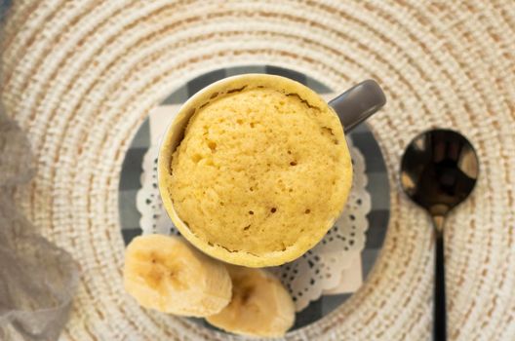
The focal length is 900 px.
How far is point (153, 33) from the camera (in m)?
0.489
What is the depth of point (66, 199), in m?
0.488
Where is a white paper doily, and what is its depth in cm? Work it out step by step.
Location: (302, 268)
Opposite edges: (137, 202), (361, 248)
Span in the image = √((361 − 137)² + (248 − 202)²) = 229 px
True span ≈ 11.9 cm
Distance from the camera = focal length × true span / span in the image = 900 × 11.9 / 229 = 46.8 cm
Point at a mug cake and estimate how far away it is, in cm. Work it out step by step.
Location: (256, 170)
Opposite edges: (187, 238), (324, 101)
Span in the image = √((324 − 187)² + (238 − 101)²) = 194 px
True span ≈ 8.2 cm
Distance from the camera = focal length × true span / span in the image = 900 × 8.2 / 194 = 38.0 cm
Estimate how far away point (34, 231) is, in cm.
49.0
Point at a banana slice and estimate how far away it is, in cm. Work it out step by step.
Location: (175, 277)
Opposite edges: (125, 257), (229, 298)
Span in the image = √((229 − 125)² + (298 − 257)²) = 112 px
True span ≈ 5.4 cm
Distance from the camera = focal length × true span / span in the image = 900 × 5.4 / 112 = 43.4 cm
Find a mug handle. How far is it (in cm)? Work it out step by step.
Location: (358, 103)
Opposite edges: (339, 117), (380, 88)
Span in the image = √((380 − 339)² + (117 − 88)²) = 50 px
True span ≈ 2.3 cm
Distance from the camera = focal length × true span / span in the image = 900 × 2.3 / 50 = 41.4 cm
